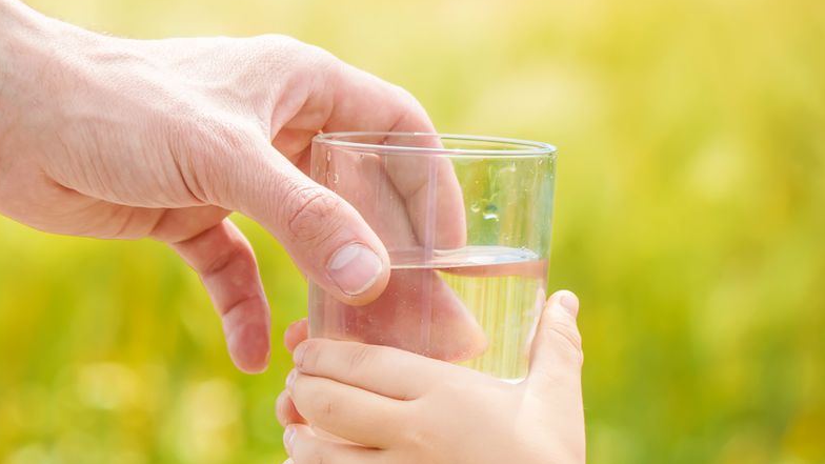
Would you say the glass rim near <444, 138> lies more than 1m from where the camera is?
No
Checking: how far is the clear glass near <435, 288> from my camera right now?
0.527m
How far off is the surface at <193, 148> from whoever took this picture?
0.553m
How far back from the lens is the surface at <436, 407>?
0.515m
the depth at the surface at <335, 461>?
0.529m
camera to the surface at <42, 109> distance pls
0.578m
